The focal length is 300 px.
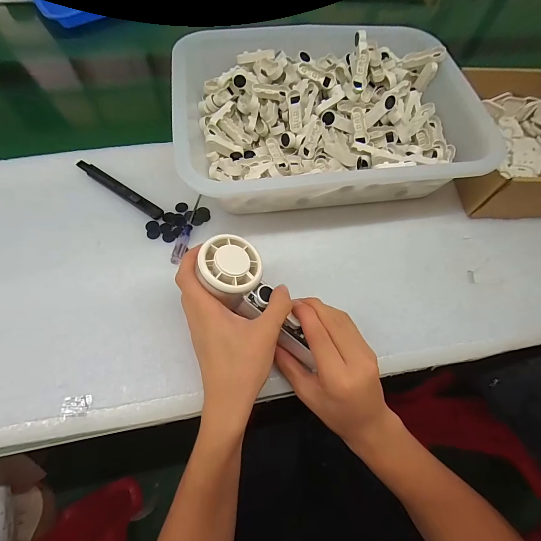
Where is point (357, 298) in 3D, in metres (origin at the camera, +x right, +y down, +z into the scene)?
(0.095, 0.031, 0.331)

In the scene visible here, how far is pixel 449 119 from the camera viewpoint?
382 mm

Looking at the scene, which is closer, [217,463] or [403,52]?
[217,463]

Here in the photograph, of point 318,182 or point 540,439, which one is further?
point 540,439

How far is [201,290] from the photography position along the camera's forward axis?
0.833ft

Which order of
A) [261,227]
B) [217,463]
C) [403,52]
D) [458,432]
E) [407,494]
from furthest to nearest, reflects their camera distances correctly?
[458,432], [403,52], [261,227], [407,494], [217,463]

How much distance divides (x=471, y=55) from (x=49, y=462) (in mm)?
1588

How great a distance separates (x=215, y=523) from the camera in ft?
0.815

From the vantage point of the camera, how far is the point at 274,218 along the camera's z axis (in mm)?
383

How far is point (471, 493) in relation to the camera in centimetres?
26.7

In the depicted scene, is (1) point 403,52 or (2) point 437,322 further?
(1) point 403,52

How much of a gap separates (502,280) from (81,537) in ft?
3.034

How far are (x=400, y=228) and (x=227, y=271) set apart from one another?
240 millimetres

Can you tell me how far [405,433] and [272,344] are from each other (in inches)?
5.97

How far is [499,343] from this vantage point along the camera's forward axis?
0.317 metres

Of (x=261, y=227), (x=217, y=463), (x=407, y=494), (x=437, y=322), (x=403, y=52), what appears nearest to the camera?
(x=217, y=463)

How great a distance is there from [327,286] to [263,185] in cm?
13.3

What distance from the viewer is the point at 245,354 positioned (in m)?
0.234

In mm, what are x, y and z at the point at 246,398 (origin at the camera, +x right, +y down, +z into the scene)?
(-18, 98, 232)

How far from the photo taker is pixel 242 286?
0.258 meters

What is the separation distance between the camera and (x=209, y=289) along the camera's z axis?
0.260 m

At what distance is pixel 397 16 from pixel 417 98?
48.0 centimetres

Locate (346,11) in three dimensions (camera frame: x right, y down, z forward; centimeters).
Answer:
(18.6, -63.3, 74.2)
